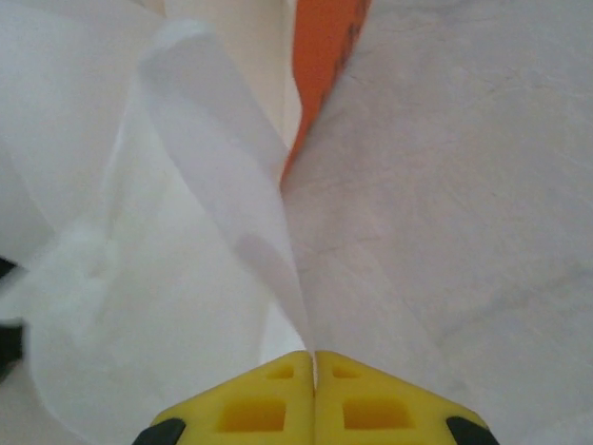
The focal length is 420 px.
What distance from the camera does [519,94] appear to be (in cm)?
22.6

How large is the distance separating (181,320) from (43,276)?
68mm

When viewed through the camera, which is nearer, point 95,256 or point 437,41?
point 95,256

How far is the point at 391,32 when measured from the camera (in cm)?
22.8

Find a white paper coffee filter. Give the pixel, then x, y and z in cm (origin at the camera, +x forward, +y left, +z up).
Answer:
(161, 228), at (19.4, 6.3, -0.3)

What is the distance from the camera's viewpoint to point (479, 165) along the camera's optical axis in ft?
0.717

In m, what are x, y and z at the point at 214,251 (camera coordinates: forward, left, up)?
(0.188, 0.037, -0.013)

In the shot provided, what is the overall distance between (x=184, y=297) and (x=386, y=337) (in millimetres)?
98

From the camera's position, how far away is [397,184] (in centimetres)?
21.5

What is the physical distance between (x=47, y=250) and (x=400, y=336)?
0.175 metres

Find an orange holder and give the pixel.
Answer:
(330, 38)

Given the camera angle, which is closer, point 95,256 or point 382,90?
point 95,256

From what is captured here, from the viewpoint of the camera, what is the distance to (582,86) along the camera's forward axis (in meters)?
0.229

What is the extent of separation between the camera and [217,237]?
0.617 feet

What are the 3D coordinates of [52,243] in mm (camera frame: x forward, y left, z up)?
(198, 117, -10)

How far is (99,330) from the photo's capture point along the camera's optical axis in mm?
185

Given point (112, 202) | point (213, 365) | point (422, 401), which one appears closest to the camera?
point (422, 401)

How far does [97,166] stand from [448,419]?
20.0 cm

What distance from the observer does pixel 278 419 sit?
2.81 inches
